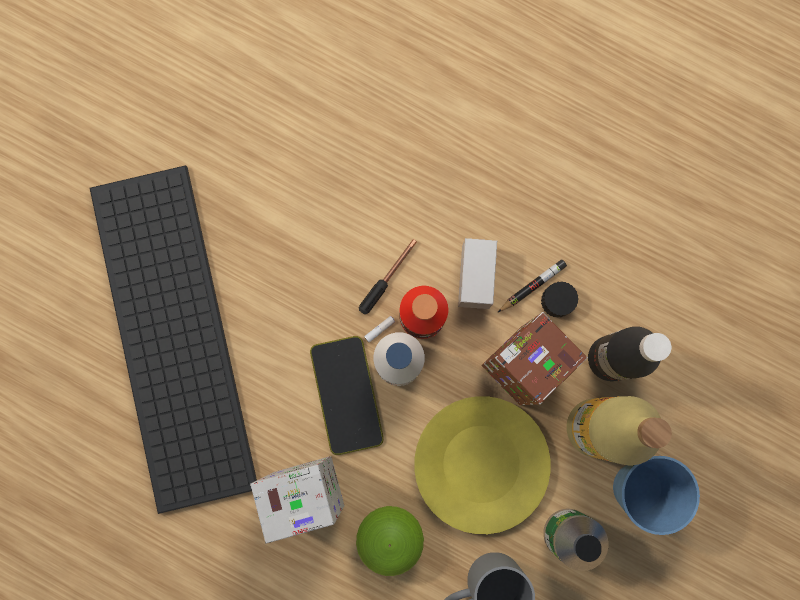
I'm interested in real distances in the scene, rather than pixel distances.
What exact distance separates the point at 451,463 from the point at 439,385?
0.332 feet

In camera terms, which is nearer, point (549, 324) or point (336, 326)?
point (549, 324)

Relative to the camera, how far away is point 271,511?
105.2cm

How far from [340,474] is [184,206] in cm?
40.4

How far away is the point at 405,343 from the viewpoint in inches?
45.12

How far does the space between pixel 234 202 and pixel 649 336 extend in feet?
1.880

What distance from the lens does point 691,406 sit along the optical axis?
50.16 inches

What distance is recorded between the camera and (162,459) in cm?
125.1

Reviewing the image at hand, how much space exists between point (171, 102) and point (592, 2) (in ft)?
1.920

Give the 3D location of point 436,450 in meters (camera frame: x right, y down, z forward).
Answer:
(0.047, 0.193, 1.258)

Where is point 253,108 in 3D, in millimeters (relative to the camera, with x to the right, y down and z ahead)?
(-197, -257, 1317)

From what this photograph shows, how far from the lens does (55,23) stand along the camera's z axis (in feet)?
4.364

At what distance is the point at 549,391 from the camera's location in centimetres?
108.9

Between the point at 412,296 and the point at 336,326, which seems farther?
the point at 336,326

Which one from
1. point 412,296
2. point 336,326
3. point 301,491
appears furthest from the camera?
point 336,326

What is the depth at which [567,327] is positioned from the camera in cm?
128.5

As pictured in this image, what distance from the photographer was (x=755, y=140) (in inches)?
51.72

